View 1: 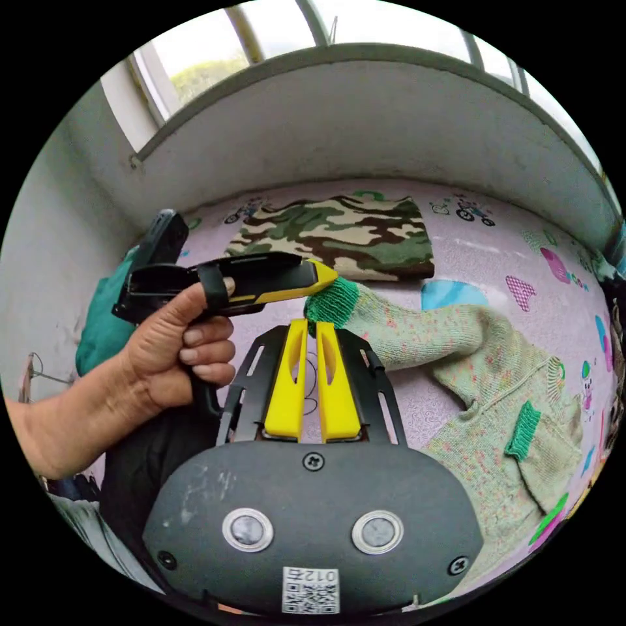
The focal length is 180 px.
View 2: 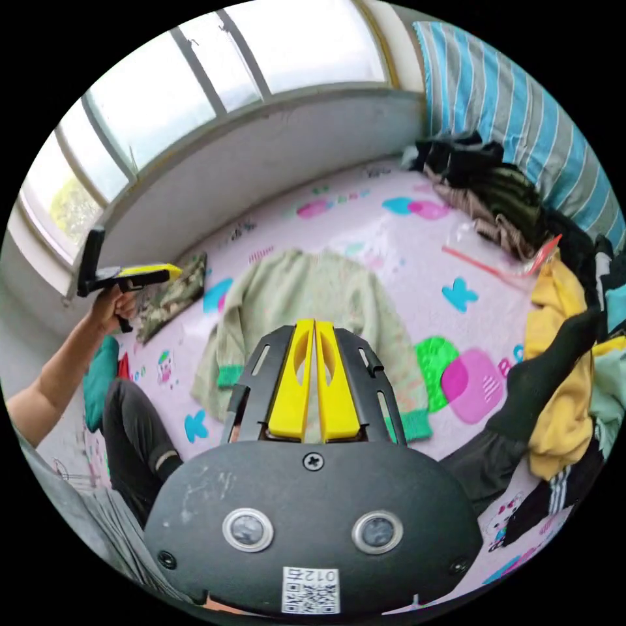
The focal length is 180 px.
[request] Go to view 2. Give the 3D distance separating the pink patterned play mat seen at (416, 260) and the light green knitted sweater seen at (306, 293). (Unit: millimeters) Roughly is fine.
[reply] About 348 millimetres
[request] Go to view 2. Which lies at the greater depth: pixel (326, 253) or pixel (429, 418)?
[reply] Pixel (326, 253)
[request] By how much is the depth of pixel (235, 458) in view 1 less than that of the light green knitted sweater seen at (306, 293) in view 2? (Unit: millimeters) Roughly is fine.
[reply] 470 millimetres
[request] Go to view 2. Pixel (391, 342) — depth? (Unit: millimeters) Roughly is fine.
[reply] About 382 millimetres
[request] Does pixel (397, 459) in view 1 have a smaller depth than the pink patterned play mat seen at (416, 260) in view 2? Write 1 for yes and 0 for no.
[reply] 1
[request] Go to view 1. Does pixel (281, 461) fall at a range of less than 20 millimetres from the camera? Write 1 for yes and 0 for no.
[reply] 0
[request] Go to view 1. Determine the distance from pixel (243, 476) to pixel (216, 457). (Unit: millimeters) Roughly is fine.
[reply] About 11 millimetres
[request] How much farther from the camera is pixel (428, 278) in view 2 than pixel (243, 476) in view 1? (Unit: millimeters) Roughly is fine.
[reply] 411 millimetres
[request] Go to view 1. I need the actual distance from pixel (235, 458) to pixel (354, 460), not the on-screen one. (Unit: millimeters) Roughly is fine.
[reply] About 35 millimetres
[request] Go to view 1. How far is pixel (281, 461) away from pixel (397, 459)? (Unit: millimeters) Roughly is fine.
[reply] About 34 millimetres
